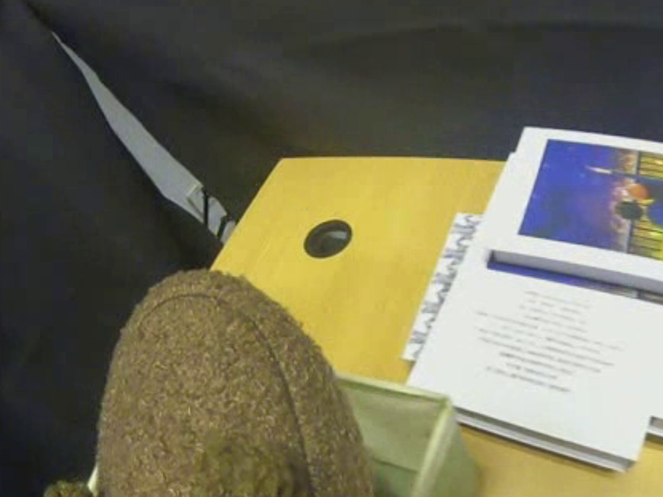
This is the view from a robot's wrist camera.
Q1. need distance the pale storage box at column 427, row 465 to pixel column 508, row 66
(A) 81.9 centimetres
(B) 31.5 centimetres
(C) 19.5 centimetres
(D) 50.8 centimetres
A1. D

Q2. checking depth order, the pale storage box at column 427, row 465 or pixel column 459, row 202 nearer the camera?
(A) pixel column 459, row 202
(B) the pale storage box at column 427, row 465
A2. B

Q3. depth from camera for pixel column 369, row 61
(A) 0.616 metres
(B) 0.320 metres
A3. A

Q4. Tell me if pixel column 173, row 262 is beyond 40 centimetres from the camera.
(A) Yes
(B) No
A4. A

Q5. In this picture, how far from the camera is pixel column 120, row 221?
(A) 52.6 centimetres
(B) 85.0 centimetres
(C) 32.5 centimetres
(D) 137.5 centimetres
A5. B

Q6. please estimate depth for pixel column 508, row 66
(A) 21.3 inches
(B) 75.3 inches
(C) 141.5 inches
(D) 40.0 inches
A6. A

